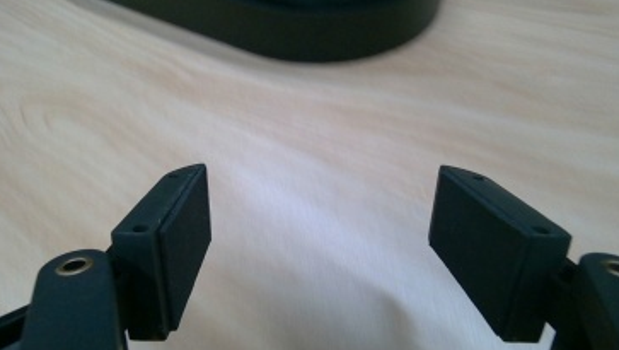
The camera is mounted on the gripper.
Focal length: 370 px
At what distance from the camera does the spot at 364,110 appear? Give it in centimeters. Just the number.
17.8
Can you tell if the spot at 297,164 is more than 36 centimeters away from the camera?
No.
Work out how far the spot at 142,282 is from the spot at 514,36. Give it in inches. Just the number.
8.9
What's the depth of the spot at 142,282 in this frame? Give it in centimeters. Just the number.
6.8
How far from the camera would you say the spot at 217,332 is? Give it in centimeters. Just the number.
11.7
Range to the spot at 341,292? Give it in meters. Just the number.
0.125
